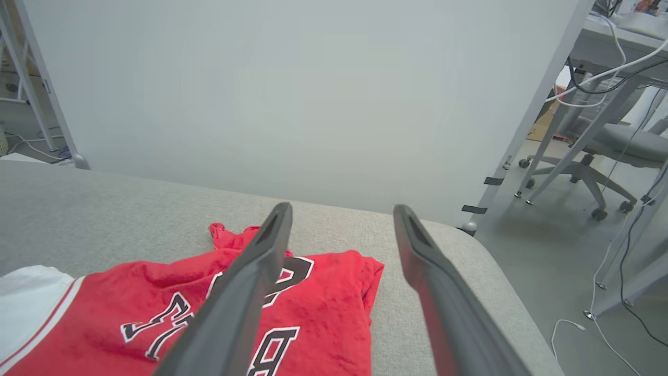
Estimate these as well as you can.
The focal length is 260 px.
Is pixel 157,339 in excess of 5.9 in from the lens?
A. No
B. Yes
B
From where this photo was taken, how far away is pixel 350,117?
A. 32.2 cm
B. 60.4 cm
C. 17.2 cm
B
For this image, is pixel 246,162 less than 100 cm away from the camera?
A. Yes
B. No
A
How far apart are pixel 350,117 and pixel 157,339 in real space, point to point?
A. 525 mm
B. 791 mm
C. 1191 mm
A
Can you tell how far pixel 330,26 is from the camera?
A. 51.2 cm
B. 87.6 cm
A
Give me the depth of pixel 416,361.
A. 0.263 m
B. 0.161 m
A
